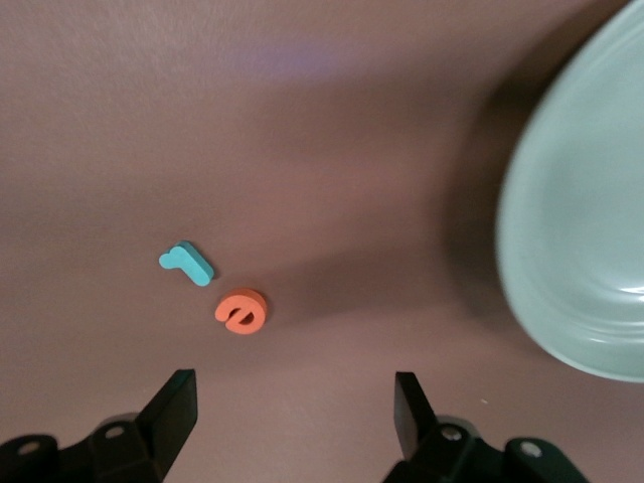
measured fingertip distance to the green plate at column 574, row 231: 152 millimetres.
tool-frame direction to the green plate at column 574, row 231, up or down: Up.
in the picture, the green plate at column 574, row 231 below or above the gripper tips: Above.
